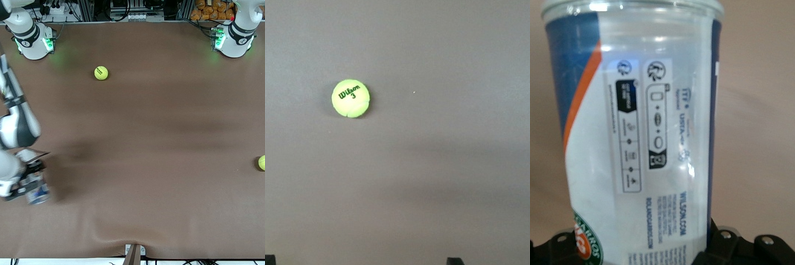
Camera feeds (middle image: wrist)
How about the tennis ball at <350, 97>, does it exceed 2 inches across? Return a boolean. true
